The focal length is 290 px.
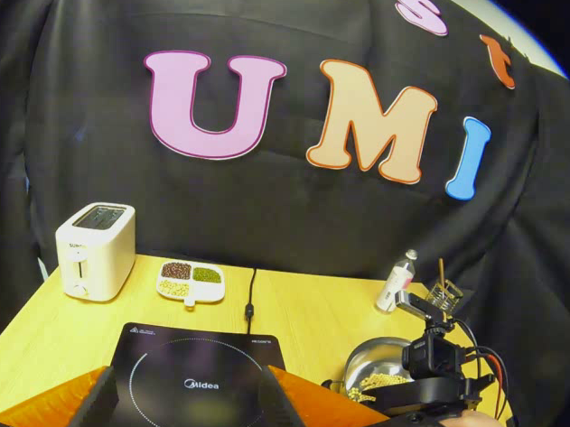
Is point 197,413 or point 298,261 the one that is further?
point 298,261

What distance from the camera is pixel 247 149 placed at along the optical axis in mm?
645

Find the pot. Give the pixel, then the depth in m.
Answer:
(374, 364), 0.426 m

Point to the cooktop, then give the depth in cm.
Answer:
(193,409), 26.6 cm

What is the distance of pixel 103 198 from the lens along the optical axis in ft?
2.005

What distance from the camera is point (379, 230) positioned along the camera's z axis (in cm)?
79.4

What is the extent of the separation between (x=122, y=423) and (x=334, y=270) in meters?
0.701

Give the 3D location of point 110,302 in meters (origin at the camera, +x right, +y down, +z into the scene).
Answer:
(-0.334, 0.199, 0.463)

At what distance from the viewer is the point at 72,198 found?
0.585 metres

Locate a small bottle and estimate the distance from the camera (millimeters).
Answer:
[397,280], 666 millimeters

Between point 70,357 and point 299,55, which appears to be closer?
point 70,357

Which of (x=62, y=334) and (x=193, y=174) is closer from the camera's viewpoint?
(x=62, y=334)

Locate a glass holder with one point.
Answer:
(446, 292)

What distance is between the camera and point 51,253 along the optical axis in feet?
1.975

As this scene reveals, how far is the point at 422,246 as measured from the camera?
2.789 ft

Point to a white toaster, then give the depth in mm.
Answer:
[96,248], 419 mm

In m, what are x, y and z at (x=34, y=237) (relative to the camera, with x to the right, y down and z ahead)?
(-0.687, 0.059, 0.580)

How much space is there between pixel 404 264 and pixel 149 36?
84.5 cm

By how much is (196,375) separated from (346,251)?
1.888 feet

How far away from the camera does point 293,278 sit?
0.769 metres

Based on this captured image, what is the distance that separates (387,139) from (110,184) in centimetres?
69.2

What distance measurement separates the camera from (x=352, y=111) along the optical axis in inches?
24.61
